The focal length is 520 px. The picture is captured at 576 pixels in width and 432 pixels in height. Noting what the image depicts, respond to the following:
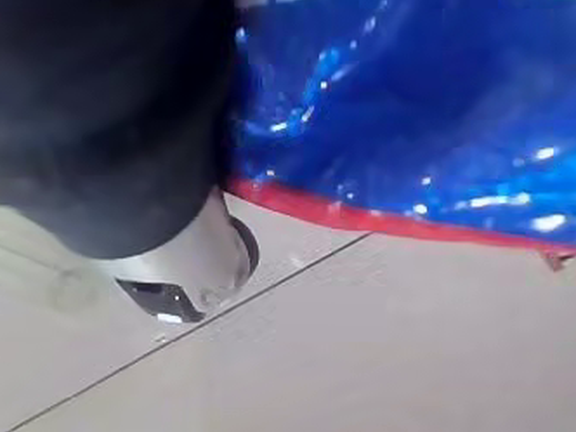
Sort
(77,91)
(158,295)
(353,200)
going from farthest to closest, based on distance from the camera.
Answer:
(158,295) > (353,200) > (77,91)

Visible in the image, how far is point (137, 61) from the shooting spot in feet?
0.196

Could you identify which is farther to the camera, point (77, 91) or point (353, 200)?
point (353, 200)

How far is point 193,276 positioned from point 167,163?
0.032m

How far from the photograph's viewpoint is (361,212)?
86mm

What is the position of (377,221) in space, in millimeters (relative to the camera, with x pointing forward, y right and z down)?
(88, 14, 1)

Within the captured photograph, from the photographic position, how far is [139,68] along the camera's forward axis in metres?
0.061

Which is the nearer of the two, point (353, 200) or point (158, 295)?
point (353, 200)

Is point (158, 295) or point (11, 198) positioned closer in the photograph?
point (11, 198)

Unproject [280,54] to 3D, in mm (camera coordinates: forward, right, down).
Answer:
(82, -1, -25)

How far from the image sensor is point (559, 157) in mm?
70

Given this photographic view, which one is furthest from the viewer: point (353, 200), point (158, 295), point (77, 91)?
point (158, 295)

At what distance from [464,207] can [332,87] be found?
0.086ft

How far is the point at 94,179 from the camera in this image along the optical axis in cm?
7.0

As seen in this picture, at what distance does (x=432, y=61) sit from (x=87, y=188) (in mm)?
49

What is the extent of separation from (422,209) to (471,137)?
0.51 inches

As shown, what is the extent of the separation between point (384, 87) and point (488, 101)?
0.047ft

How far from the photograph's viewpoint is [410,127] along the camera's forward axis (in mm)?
80

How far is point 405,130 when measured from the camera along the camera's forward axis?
3.16 inches

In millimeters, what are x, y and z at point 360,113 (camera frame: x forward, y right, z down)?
(81, 10, -15)

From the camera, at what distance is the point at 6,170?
0.224ft

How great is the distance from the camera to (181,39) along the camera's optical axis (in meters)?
0.070
